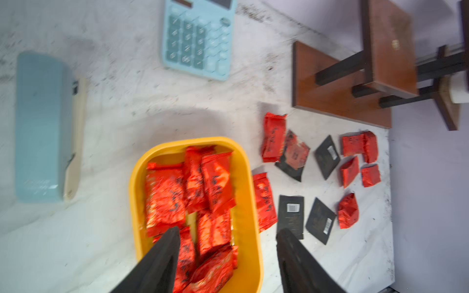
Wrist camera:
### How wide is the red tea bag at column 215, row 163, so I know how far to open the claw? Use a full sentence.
The red tea bag at column 215, row 163 measures 4 centimeters across.

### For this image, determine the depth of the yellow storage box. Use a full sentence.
The yellow storage box lies at roughly 27 centimeters from the camera.

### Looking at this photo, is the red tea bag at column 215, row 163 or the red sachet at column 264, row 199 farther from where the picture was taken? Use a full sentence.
Ranking the red tea bag at column 215, row 163 and the red sachet at column 264, row 199 by depth, the farther comes out as the red sachet.

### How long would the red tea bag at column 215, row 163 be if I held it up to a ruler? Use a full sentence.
The estimated length of the red tea bag at column 215, row 163 is 10 centimeters.

